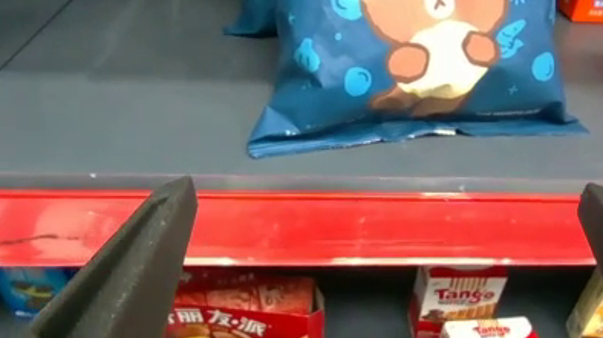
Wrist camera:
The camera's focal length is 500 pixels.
depth from camera for the point at (66, 130)
Answer:
317 millimetres
I'd like the distance from the camera to the point at (199, 121).
Answer:
325 millimetres
From where this photo was taken, how far away is the point at (475, 127)?
Answer:
307 millimetres
Can you estimate how far the point at (325, 0) is from the point at (66, 130)?
Answer:
170 millimetres
Please tell me the depth of the point at (110, 2) as seen from the camera.
Answer:
482 millimetres
I want to know how far the point at (401, 184) is from the camera.
Answer:
272 millimetres
What depth would a depth sensor at the camera report for the point at (410, 135)?
Answer:
303 millimetres
Tell me if the point at (325, 0) is nearer to the camera than 700 millimetres. Answer yes or no.
Answer:
Yes
